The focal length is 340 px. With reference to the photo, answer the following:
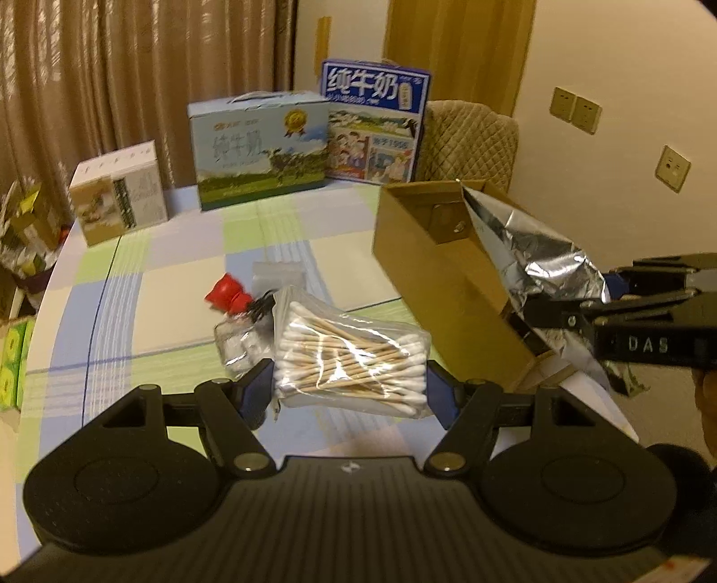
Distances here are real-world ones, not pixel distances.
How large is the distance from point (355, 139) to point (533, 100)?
2.052ft

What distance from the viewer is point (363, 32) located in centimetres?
69.2

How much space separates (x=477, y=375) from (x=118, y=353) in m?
0.45

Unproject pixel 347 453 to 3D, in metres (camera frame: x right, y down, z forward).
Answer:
(-0.004, 0.171, 0.313)

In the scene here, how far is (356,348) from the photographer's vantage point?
15.2 centimetres

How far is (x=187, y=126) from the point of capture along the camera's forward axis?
126.8cm

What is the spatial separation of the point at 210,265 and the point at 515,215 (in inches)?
18.04

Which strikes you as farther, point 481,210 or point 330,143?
point 330,143

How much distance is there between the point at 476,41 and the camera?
68.5cm

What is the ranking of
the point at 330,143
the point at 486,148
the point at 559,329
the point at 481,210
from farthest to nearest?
the point at 486,148 > the point at 330,143 > the point at 481,210 > the point at 559,329

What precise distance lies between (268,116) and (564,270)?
559 mm

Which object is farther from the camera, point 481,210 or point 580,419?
point 481,210

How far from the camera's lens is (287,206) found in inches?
25.71

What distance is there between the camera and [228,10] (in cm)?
96.0

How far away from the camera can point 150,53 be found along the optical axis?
3.126ft

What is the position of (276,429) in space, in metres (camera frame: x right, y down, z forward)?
(-0.078, 0.152, 0.326)

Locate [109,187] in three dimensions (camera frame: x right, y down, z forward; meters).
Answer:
(-0.430, -0.176, 0.465)

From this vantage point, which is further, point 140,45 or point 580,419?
point 140,45

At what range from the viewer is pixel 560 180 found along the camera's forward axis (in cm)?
82.3

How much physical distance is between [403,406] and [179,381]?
12.44 inches

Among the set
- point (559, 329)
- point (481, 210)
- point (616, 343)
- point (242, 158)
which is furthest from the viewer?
point (242, 158)

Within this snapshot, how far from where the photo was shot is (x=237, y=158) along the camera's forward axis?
1.895 ft

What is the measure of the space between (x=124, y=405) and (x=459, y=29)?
0.97m
